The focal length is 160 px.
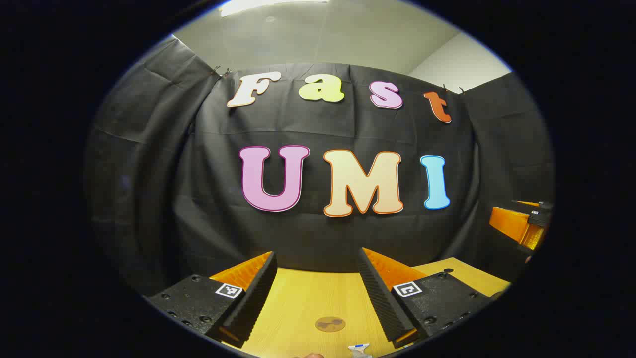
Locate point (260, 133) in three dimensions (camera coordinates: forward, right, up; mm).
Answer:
(663, -265, 254)

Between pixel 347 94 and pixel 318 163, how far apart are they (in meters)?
0.45

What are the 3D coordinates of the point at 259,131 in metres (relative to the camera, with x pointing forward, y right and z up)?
(0.665, -0.272, 0.270)

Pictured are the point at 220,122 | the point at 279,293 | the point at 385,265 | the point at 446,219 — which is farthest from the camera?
the point at 220,122

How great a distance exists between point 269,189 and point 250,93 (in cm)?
63.4

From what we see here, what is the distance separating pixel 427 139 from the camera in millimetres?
632

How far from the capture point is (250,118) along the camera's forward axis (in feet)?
2.22

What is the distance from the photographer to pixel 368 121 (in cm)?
67.2

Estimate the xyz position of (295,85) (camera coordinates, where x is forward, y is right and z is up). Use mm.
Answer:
(708, -122, 594)

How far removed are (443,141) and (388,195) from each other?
48.3 centimetres

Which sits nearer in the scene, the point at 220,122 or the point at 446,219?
the point at 446,219

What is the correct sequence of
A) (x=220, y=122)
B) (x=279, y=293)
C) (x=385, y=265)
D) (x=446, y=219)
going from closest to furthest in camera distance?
(x=385, y=265) → (x=279, y=293) → (x=446, y=219) → (x=220, y=122)

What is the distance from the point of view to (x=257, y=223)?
631 millimetres

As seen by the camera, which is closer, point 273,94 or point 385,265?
point 385,265

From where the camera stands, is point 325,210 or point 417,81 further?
point 417,81

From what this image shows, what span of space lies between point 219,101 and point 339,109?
2.276 ft

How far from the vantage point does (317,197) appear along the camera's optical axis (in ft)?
2.06

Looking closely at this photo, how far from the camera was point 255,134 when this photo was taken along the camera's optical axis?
0.66 m

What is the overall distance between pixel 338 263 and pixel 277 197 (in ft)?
1.38

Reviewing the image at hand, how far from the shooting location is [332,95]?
0.71 metres

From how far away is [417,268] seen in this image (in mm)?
554

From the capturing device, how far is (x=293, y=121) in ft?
2.20

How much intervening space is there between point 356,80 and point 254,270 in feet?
3.26
